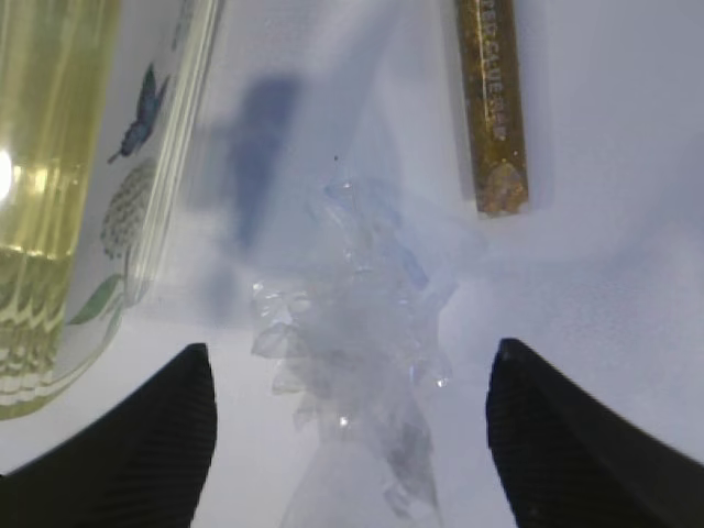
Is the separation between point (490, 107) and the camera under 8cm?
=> no
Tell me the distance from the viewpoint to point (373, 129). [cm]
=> Depth: 15cm.
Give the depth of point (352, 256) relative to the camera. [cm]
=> Roughly 16cm.
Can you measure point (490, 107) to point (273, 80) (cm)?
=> Roughly 6cm.
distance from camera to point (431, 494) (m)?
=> I'd estimate 0.19m.
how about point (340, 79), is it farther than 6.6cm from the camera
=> yes
